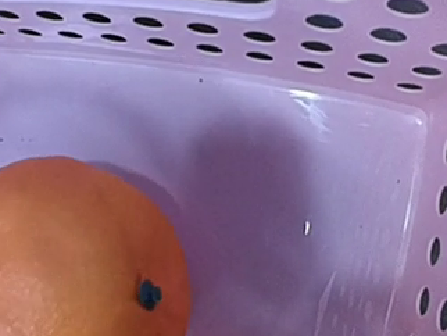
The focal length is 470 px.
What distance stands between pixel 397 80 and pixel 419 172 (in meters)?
0.04

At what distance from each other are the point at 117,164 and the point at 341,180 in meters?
0.07

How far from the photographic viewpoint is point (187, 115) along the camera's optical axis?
154 millimetres

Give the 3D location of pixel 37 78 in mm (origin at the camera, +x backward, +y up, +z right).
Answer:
(-159, 33, -67)

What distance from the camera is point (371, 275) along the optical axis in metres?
0.15

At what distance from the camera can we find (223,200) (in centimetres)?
15.2

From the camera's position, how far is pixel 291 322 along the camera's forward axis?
0.486ft

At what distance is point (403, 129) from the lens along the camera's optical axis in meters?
0.15

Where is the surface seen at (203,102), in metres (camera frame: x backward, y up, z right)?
(-0.154, 0.022, -0.007)

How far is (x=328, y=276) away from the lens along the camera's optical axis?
14.8 centimetres

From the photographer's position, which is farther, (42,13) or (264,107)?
(264,107)

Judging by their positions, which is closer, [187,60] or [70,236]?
[70,236]

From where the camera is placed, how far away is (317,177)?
149mm

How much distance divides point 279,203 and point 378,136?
39mm

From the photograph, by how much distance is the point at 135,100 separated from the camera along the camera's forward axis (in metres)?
0.16

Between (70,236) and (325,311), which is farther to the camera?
(325,311)

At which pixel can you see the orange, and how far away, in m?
[49,295], 0.088 m

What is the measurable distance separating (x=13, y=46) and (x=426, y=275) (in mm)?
158
